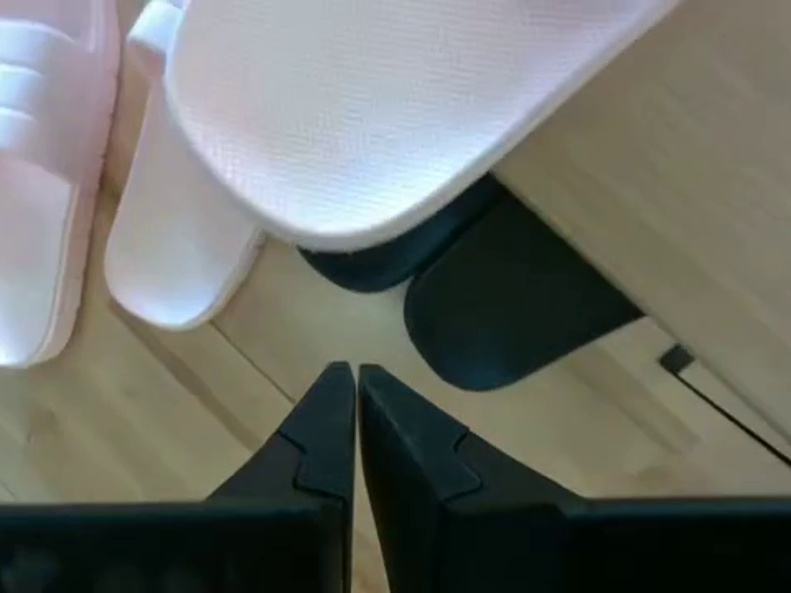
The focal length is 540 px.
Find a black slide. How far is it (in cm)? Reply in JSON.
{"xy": [510, 302], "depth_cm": 25.5}
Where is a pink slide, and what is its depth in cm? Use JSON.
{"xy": [15, 104], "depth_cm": 27.2}
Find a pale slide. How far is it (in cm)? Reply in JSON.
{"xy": [183, 236], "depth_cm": 30.4}
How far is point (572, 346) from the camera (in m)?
0.256
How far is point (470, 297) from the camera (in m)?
0.259
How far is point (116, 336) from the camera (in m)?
0.345
